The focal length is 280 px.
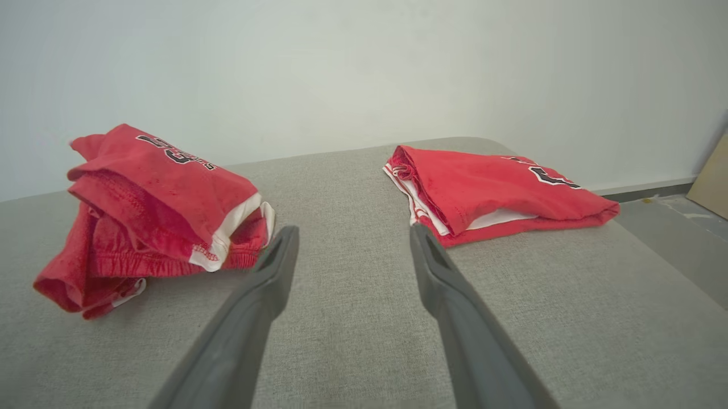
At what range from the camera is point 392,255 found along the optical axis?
0.261 metres

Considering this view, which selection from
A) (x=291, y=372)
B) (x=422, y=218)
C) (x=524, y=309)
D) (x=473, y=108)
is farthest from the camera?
(x=473, y=108)

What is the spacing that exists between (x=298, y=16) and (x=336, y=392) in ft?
2.006

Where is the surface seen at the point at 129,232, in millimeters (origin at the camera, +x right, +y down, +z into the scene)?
(-157, 4, 181)

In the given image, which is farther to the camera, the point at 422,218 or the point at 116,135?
the point at 422,218

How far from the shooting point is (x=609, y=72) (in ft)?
2.043

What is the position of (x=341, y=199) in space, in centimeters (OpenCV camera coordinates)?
(-2.8, -3.3, 34.0)

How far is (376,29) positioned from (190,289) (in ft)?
1.835

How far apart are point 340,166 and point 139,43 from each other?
47.2 centimetres

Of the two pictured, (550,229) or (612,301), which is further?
(550,229)

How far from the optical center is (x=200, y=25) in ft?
1.639

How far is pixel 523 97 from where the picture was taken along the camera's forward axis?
2.094ft

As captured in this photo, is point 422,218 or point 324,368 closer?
point 324,368

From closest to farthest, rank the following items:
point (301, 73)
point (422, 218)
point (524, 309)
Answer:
point (524, 309)
point (422, 218)
point (301, 73)

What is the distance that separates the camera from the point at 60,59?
0.495 m

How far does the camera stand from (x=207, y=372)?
5.7cm

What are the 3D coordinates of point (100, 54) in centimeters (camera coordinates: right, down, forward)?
(-50.5, -32.9, 50.1)

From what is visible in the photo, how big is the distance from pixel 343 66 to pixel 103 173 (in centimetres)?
50.5

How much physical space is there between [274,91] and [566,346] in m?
0.627

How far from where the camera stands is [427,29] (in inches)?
21.45

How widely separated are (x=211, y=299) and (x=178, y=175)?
10.7cm

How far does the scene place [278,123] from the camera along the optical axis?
613mm

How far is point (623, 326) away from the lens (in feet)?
0.645
